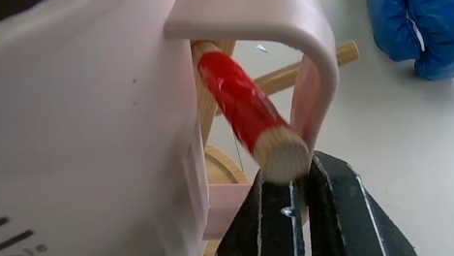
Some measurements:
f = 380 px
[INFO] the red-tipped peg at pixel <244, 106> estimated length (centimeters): 3.3
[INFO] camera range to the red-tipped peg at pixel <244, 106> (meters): 0.074
